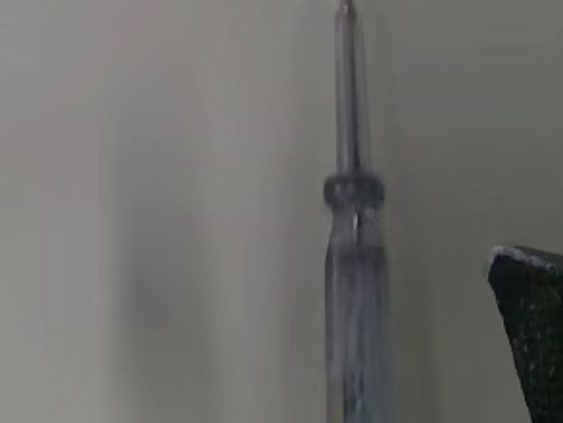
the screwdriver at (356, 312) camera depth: 6.2 inches
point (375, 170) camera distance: 6.7 inches
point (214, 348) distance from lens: 6.3 inches
